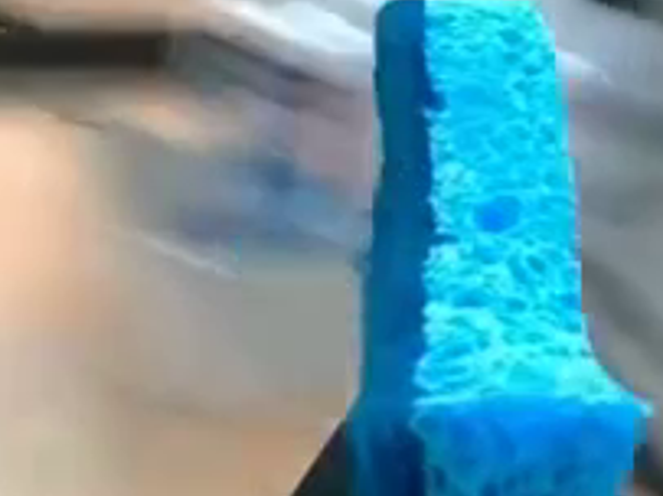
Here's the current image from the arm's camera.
Could you estimate how far the point at (605, 288) is from the camera in meters? Just the number. 2.245
For this image, is the camera closer to the point at (275, 70) or not, when compared with the point at (80, 135)? Yes
Need depth of the point at (625, 435) from the camera. I need it in meters. Just the number. 0.068
